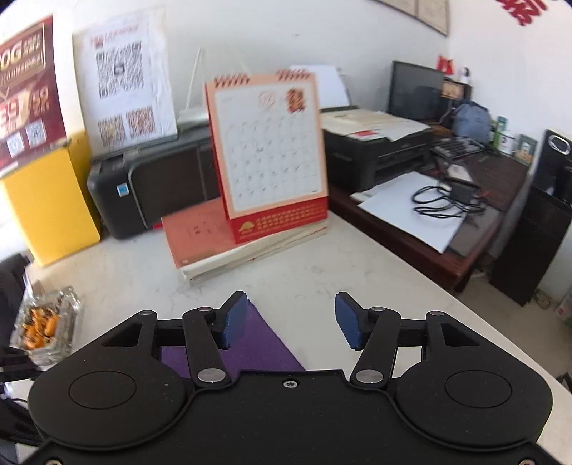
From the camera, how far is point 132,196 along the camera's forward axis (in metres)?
0.44

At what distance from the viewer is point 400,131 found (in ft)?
2.11

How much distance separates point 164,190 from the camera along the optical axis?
0.47 m

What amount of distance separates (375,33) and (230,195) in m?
1.06

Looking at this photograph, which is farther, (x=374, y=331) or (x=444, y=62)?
(x=444, y=62)

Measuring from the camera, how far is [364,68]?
94.6 cm

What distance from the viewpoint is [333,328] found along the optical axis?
318 mm

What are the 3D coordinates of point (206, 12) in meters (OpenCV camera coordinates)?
(-0.241, -0.636, 0.539)

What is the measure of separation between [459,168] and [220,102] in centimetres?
83.7

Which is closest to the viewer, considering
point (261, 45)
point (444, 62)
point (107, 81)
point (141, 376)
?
point (141, 376)

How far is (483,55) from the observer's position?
3.335 feet

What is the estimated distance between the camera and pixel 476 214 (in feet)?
1.84

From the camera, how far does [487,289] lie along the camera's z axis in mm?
1287

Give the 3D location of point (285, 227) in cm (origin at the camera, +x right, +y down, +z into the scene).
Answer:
(-0.9, -1.3, 44.1)

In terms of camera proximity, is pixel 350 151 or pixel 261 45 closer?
pixel 350 151

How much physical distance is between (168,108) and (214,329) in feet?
1.79

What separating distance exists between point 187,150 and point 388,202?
0.44 m

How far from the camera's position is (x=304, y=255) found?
43.6cm

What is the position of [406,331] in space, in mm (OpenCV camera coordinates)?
(41, 34, 85)

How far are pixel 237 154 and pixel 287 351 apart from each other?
0.882 feet

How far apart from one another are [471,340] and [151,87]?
1.995ft

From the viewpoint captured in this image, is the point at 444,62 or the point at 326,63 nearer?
the point at 326,63

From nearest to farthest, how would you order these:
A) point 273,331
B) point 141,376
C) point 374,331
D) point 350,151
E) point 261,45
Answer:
point 141,376 < point 374,331 < point 273,331 < point 350,151 < point 261,45
